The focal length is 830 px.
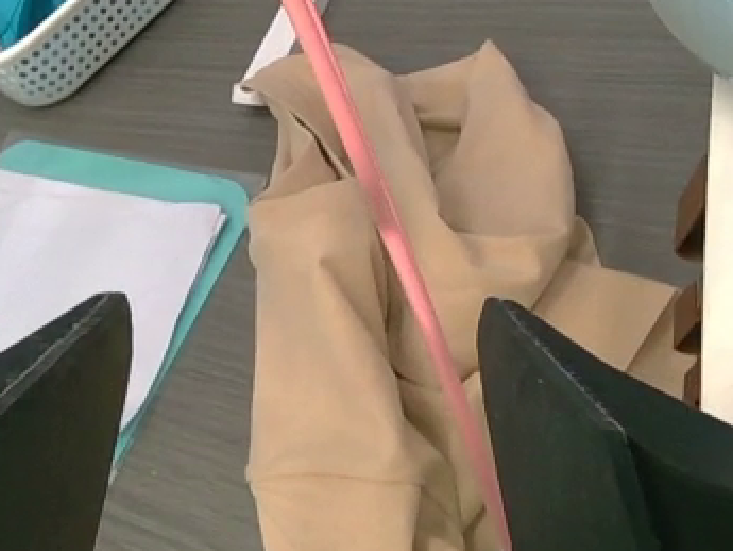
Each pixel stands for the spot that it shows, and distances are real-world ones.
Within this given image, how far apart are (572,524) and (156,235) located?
55.7 centimetres

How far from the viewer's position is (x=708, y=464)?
0.08 metres

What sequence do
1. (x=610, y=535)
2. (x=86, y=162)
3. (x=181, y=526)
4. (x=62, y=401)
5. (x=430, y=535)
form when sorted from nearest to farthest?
(x=610, y=535) < (x=62, y=401) < (x=430, y=535) < (x=181, y=526) < (x=86, y=162)

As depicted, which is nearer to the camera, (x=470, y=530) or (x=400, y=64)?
(x=470, y=530)

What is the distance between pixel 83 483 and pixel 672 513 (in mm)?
81

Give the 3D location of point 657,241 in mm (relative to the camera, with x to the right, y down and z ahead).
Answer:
(168, -20, 491)

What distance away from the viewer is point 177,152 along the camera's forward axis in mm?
665

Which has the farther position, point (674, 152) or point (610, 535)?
point (674, 152)

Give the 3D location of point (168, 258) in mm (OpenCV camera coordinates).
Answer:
(-145, -13, 603)

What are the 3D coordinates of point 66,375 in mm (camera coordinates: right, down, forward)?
(-39, 13, 108)

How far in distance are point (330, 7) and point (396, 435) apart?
426 mm

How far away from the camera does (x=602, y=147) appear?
1.756ft

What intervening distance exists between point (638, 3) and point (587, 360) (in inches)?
21.31

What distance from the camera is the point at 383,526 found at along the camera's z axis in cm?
39.3

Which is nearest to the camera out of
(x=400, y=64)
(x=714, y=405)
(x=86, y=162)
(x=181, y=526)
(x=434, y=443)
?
(x=714, y=405)

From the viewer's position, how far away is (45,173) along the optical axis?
2.322ft

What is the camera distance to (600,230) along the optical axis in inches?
19.98

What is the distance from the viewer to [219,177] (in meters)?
0.63

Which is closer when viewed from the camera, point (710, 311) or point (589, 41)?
point (710, 311)

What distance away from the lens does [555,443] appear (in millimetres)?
104

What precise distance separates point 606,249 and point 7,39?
53.4cm

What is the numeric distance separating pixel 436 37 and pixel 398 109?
0.16 meters

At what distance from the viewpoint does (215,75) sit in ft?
2.29
